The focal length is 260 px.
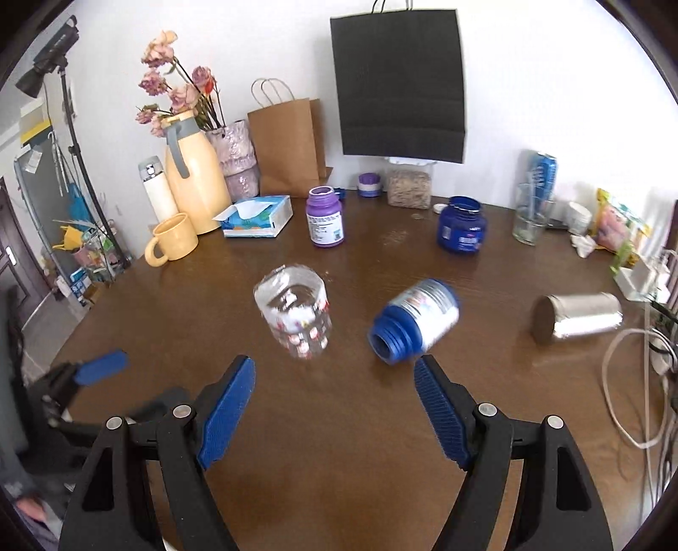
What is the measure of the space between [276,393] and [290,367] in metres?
0.036

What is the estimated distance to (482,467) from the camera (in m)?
0.047

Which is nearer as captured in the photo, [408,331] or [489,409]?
[489,409]

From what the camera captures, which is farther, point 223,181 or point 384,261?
point 223,181

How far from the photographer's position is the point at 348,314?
1.118ft

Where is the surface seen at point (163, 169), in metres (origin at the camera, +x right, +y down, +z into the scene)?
(-0.413, -0.283, 0.477)

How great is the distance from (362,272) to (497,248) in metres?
0.262

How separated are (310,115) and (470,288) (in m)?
0.510

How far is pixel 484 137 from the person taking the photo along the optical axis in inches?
17.80

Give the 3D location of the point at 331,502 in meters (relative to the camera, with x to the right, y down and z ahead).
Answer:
(-0.004, 0.191, 0.174)

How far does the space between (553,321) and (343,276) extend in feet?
0.998

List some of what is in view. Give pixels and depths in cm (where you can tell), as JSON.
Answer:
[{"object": "white wall", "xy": [530, 85]}, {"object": "round brown wooden table", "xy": [339, 445], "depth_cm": 21.7}]

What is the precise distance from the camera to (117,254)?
2.602ft

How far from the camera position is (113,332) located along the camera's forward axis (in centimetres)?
35.9

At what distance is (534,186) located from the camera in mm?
425

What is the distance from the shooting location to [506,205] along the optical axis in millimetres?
536

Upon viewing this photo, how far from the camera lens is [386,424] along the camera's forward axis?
0.746 ft

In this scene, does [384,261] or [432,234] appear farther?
[432,234]
